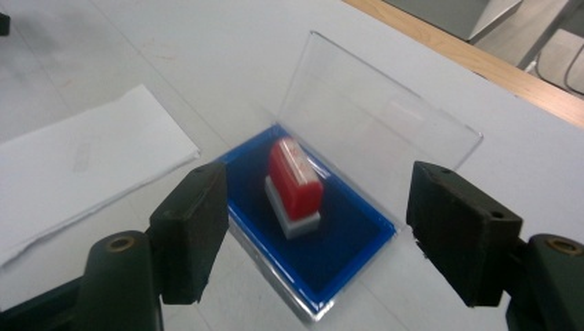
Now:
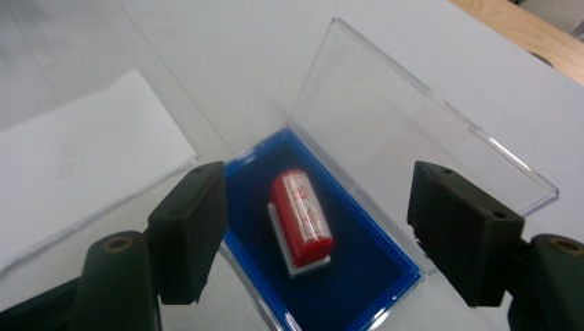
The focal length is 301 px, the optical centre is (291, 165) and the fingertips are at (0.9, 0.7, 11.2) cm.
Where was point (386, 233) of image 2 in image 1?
[364, 199]
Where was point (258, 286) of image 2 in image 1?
[258, 244]
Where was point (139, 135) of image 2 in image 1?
[147, 136]
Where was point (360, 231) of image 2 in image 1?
[342, 198]
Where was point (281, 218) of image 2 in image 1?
[277, 183]
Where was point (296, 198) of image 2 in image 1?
[289, 158]
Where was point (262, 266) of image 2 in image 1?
[262, 229]
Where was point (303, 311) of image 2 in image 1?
[300, 263]
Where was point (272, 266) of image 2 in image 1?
[270, 228]
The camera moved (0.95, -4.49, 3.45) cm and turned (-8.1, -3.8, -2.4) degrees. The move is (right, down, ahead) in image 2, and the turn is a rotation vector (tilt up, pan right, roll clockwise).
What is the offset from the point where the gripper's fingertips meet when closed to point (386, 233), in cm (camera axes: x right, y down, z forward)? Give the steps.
Match in image 1: (364, 199)
Lens distortion: small
Without the rotation = (364, 199) rotated by (8.1, 3.8, 2.4) degrees = (384, 160)
Parallax in y = 160 - 233 = -73 px
Pixels from centre = 160 - 165 = -5 px
Depth = (focal length · move down - pixels from centre · move ahead) / parallax = (301 · (-4.49) - (-5) · 3.45) / (-73) = (-1351.49 - (-17.25)) / (-73) = -1334.24 / (-73) = 18.3 cm
Right of the camera = (x - centre x) · depth / focal length = (386 - 291) · 18.3 / 301 = 5.8 cm
Down from the camera = (y - centre y) · depth / focal length = (233 - 165) · 18.3 / 301 = 4.1 cm
From the fingertips = (right, down, depth) - fingertips = (5.8, 4.1, 18.3) - (0.9, 0.7, 11.2) = (4.9, 3.4, 7.1) cm
Between the fingers? no
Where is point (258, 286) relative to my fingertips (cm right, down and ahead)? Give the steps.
Match in image 1: (258, 244)
Lens distortion: small
Without the rotation = (258, 244) rotated by (8.1, 3.8, 2.4) degrees = (276, 199)
Parallax in y = 199 - 286 = -87 px
Pixels from centre = 199 - 165 = 34 px
Depth = (focal length · move down - pixels from centre · move ahead) / parallax = (301 · (-4.49) - 34 · 3.45) / (-87) = (-1351.49 - 117.3) / (-87) = -1468.79 / (-87) = 16.9 cm
Right of the camera = (x - centre x) · depth / focal length = (258 - 291) · 16.9 / 301 = -1.9 cm
Down from the camera = (y - centre y) · depth / focal length = (286 - 165) · 16.9 / 301 = 6.8 cm
From the fingertips = (right, down, depth) - fingertips = (-1.9, 6.8, 16.9) - (0.9, 0.7, 11.2) = (-2.8, 6.1, 5.7) cm
Between the fingers? no
